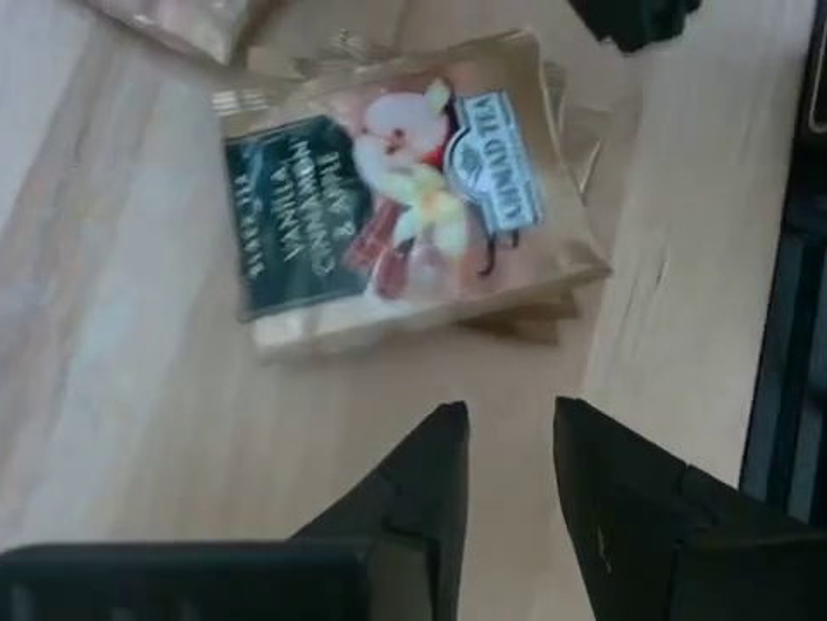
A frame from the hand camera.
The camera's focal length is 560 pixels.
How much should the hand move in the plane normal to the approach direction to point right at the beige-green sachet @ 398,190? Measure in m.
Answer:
Left by 0.022 meters, then up by 0.040 meters.
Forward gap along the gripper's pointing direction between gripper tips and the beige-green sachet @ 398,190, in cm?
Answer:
2.6 centimeters.
